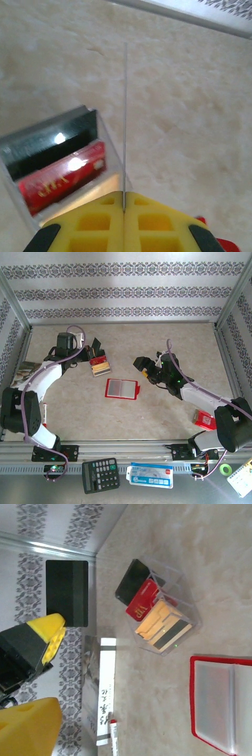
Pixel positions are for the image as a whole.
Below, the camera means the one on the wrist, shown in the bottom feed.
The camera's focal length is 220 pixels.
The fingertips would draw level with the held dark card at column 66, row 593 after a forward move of 7.7 in.
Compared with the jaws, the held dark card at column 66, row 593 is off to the left.
